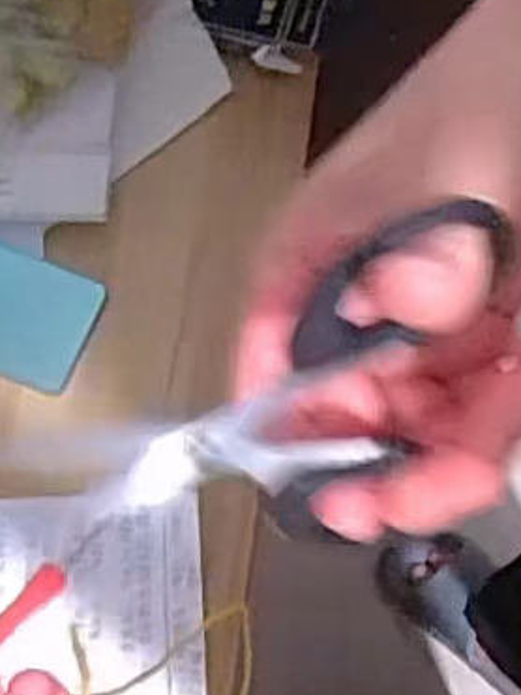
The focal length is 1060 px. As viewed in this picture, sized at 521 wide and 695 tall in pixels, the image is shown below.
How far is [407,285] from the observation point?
0.659 ft

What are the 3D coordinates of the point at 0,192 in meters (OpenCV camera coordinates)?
(-0.157, -0.094, 0.628)

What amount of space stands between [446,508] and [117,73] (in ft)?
1.498

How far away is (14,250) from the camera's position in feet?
2.092

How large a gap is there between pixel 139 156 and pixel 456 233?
476mm

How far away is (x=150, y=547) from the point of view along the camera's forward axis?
0.575 metres

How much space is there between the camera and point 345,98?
0.686m

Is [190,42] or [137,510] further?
[190,42]

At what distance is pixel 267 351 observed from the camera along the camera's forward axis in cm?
25.5

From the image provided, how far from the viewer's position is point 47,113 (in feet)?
2.066

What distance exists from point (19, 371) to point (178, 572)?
0.151m

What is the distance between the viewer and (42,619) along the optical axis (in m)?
0.561

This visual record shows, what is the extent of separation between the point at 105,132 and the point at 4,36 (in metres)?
0.085

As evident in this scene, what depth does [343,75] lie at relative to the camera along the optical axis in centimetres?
68.6

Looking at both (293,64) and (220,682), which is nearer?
(220,682)

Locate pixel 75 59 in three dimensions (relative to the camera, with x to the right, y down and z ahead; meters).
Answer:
(-0.109, -0.170, 0.615)

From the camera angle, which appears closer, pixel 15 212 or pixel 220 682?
pixel 220 682

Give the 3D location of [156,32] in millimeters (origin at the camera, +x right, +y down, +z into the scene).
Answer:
(-65, -195, 648)

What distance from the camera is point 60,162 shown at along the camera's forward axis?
24.99 inches

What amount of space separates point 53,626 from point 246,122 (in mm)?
330
